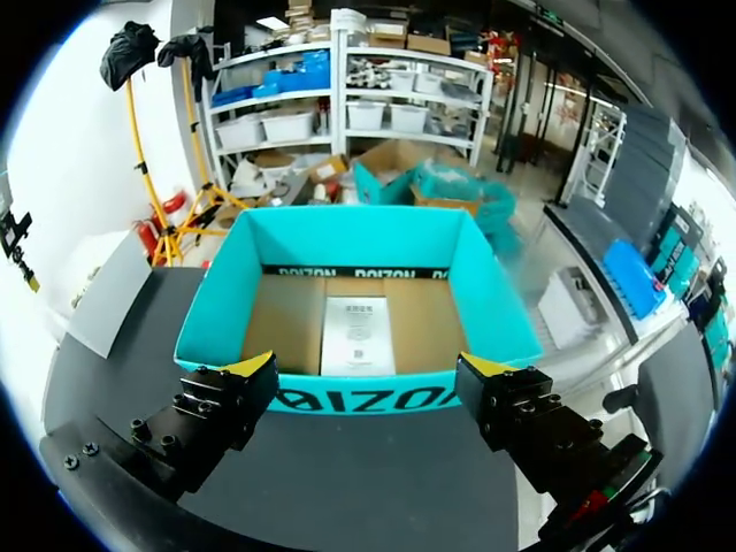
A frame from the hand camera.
Who's closer to the camera, the surface at (x=212, y=116) or the surface at (x=240, y=158)? Reply in plain English.

It looks like the surface at (x=212, y=116) is nearer.

Depth to the surface at (x=314, y=192), please. Reply in plain English.

Around 5.8 feet.

I want to know how far the surface at (x=352, y=145) is from the camera. Reply in plain English.

Looks like 6.5 feet.

Measured from the camera, is the surface at (x=412, y=470) farther than the surface at (x=300, y=232)? Write 1 for yes and 0 for no.

0

